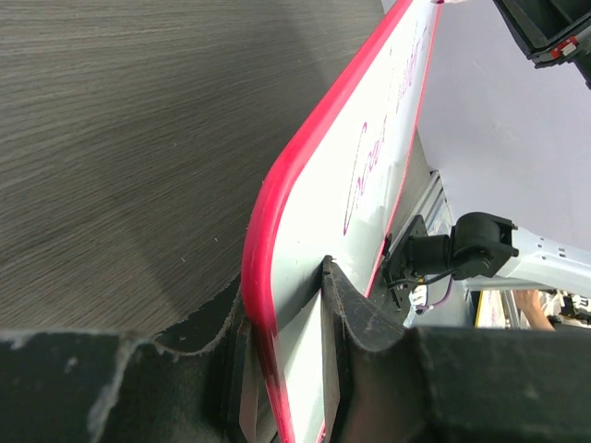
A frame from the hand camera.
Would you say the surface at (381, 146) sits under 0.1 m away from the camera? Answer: no
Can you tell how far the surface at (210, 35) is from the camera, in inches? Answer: 12.2 in
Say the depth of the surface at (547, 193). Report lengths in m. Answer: 0.729 m
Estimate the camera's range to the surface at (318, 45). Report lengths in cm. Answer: 46.0 cm
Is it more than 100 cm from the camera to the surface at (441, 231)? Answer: no
